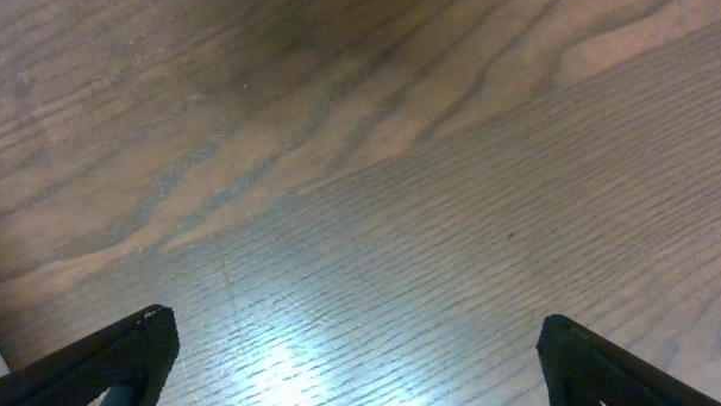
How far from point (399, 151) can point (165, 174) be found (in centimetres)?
11.9

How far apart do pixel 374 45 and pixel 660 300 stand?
21.1 centimetres

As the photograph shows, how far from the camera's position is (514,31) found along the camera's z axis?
19.6cm

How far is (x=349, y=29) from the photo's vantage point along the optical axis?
0.191 m

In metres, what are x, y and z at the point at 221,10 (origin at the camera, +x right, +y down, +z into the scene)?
(-0.068, -0.094, 0.186)

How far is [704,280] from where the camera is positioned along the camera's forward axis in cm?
21.8

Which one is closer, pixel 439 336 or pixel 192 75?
pixel 192 75

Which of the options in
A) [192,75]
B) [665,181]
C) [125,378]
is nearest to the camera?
[125,378]

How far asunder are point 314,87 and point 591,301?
19.0 cm

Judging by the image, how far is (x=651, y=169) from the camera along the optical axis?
20.9 centimetres

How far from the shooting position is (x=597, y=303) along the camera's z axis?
8.50 inches

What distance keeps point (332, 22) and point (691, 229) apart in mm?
224

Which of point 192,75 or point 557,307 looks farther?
point 557,307

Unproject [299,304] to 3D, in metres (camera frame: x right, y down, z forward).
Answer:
(-0.033, 0.054, 0.205)

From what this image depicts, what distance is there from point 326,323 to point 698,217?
0.212 meters

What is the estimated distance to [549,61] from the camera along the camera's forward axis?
7.82 inches

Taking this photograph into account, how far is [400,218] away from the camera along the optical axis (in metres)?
0.203

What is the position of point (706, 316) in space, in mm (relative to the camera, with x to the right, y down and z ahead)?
(196, 64, 221)

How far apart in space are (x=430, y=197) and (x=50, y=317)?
209 mm

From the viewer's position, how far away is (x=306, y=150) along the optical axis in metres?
0.196

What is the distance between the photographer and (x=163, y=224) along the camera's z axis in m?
0.196

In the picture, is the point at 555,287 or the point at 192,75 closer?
the point at 192,75

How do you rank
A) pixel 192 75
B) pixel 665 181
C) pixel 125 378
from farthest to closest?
pixel 665 181, pixel 192 75, pixel 125 378
